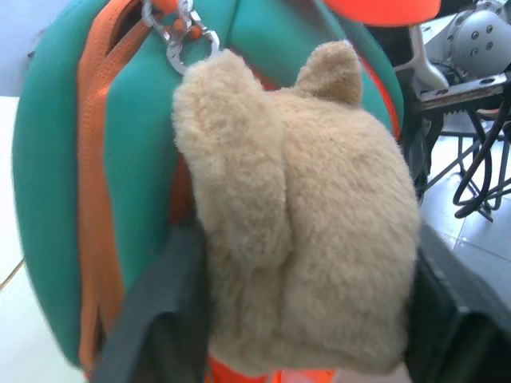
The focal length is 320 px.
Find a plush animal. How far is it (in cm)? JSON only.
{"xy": [303, 224], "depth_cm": 6.6}
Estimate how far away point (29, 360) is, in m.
0.245
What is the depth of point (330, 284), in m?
0.063
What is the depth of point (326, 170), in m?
0.069
